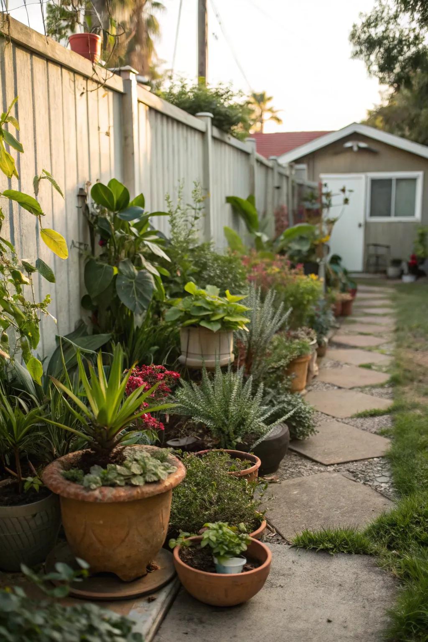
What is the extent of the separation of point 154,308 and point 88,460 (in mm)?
1962

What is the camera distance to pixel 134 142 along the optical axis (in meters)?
4.23

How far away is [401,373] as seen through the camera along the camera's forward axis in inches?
220

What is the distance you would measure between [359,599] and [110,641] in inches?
47.1

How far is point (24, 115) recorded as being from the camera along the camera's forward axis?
2.98m

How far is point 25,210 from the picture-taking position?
2973 millimetres

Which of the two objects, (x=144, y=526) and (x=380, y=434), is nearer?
(x=144, y=526)

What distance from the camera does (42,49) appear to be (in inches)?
120

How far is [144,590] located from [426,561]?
1.12 m

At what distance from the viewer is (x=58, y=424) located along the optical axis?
2268mm

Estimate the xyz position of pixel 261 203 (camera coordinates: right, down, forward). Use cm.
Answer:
(74, -180, 920)

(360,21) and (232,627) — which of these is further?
(360,21)

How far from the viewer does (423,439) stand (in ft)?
12.3

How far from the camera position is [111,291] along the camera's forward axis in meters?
3.61

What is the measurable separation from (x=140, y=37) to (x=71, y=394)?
14951 millimetres

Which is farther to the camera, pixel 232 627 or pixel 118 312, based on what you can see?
pixel 118 312

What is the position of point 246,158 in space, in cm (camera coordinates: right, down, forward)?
(45, -223, 819)

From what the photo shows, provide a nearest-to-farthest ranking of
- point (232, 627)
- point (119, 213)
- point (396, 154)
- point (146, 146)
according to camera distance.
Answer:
point (232, 627)
point (119, 213)
point (146, 146)
point (396, 154)

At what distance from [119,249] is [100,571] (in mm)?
1986

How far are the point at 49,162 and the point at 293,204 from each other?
8.91 m

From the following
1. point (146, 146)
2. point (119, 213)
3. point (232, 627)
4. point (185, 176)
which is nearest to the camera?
point (232, 627)

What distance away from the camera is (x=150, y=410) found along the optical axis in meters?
2.41

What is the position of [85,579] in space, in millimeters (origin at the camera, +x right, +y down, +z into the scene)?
(-486, 977, 2264)
